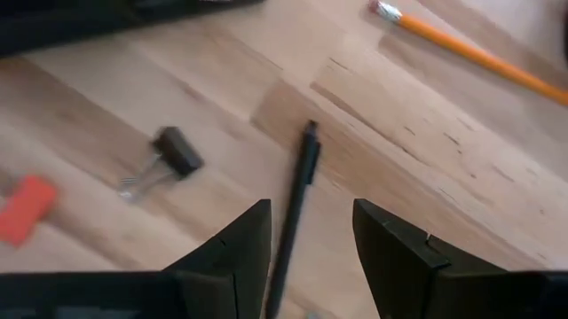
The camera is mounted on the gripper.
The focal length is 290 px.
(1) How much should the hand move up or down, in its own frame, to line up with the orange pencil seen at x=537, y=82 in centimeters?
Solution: up by 3.6
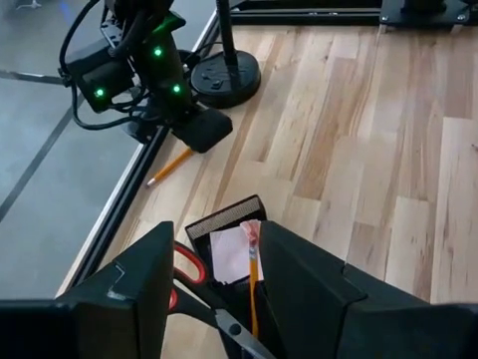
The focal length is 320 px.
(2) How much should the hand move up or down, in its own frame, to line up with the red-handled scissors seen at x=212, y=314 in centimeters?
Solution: down by 16.5
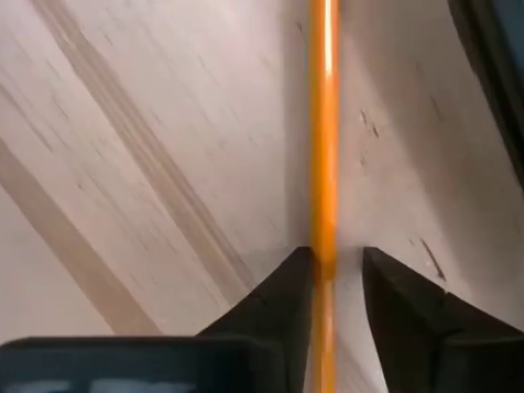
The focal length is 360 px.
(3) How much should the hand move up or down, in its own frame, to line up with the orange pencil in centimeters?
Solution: up by 2.7
